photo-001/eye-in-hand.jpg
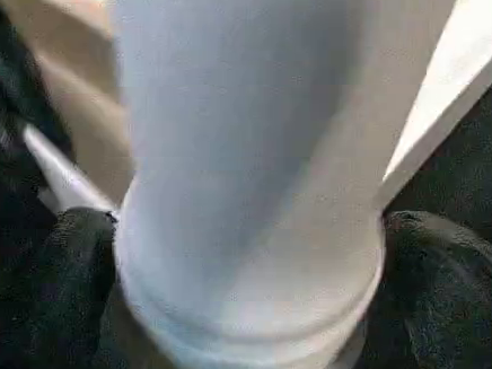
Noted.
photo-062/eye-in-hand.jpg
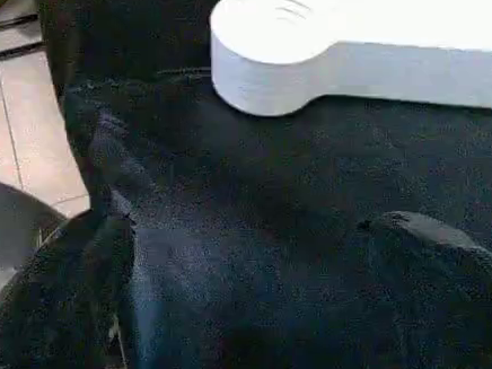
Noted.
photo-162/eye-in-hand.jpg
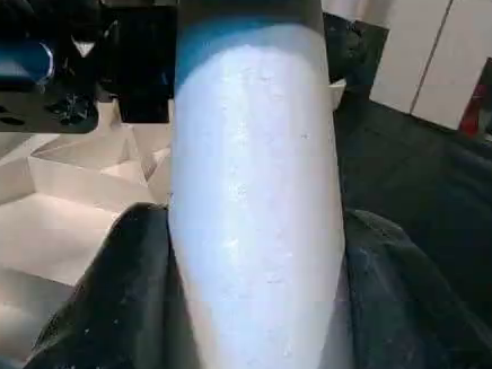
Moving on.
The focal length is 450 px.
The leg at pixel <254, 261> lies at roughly 91 mm from the camera.
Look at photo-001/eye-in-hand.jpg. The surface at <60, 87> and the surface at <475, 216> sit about 206 mm from each other.
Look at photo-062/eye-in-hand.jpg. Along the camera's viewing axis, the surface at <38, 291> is 72 mm out.
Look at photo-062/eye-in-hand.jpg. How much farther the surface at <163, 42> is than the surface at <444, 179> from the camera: 36 mm.
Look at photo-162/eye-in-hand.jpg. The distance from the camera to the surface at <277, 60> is 110 mm.
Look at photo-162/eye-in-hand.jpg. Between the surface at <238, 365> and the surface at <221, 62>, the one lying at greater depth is the surface at <221, 62>.
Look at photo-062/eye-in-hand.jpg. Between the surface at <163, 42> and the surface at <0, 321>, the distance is 220 mm.
